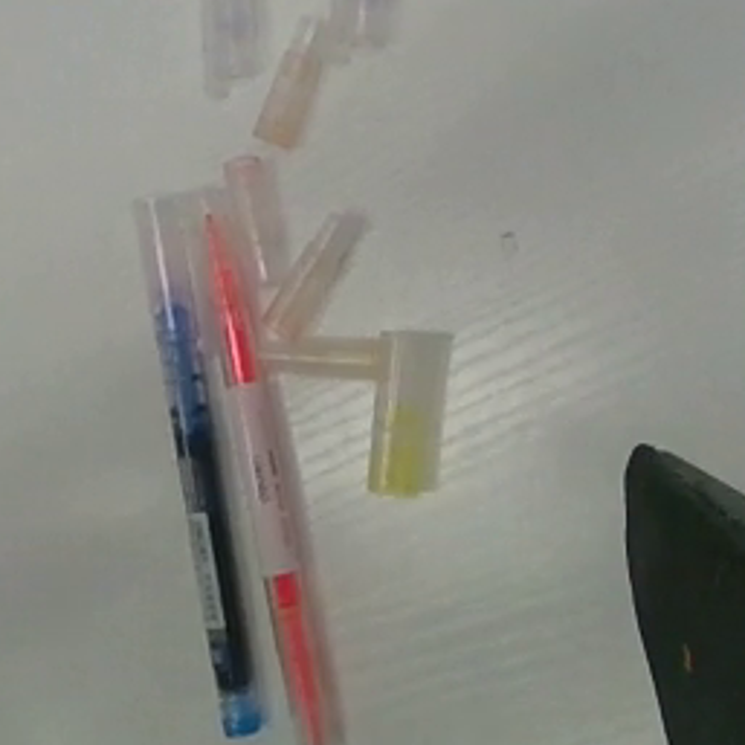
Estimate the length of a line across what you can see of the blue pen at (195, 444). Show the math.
True size: about 14.1 cm
Endpoints: (165, 197), (231, 735)
Size in the image = sqrt((231 - 165)^2 + (735 - 197)^2) = 542 px
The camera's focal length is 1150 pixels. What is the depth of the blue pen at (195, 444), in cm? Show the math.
Depth = focal length * true size / size in the image = 1150 * 14.1 / 542 = 29.9 cm
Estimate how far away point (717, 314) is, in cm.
24.7
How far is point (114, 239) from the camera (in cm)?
31.4
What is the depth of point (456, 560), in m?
0.271
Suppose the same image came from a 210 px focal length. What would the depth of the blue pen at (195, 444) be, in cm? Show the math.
Depth = focal length * true size / size in the image = 210 * 14.1 / 542 = 5.5 cm
